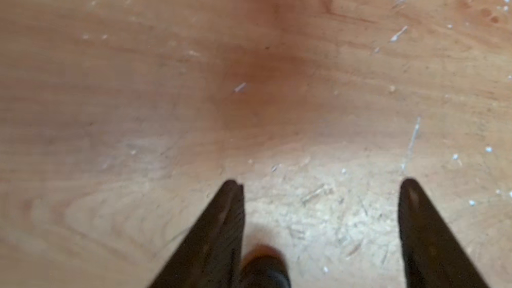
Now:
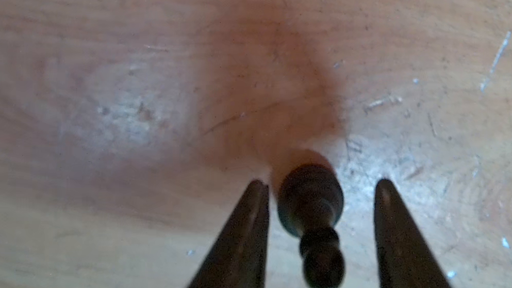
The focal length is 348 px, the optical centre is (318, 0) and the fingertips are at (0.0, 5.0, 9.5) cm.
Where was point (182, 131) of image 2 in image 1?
[148, 244]
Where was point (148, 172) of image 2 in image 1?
[120, 284]
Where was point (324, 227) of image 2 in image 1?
out of view
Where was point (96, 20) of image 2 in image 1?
[72, 163]
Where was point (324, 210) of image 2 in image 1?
out of view
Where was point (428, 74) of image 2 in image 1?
[354, 164]
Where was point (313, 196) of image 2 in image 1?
out of view
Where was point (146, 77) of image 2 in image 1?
[115, 202]
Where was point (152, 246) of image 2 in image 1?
out of view
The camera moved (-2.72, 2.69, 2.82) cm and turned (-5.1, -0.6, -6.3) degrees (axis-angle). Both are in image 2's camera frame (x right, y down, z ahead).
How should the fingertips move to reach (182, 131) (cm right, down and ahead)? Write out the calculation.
In image 1: (148, 244)
Lens distortion: small, but non-square pixels can throw off triangulation
Estimated depth ≈ 10.4 cm
Right of the camera ≈ -4.1 cm
Down from the camera ≈ 3.7 cm
From the fingertips = (right, down, depth) - fingertips = (-4.1, 3.7, 10.4) - (0.0, 5.0, 9.5) = (-4.1, -1.3, 0.9) cm
Between the fingers? maybe
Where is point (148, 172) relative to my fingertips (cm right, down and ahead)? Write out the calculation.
In image 1: (120, 284)
Lens distortion: small, but non-square pixels can throw off triangulation
Estimated depth ≈ 10.3 cm
Right of the camera ≈ -5.1 cm
Down from the camera ≈ 4.8 cm
From the fingertips = (right, down, depth) - fingertips = (-5.1, 4.8, 10.3) - (0.0, 5.0, 9.5) = (-5.1, -0.2, 0.8) cm
Between the fingers? no
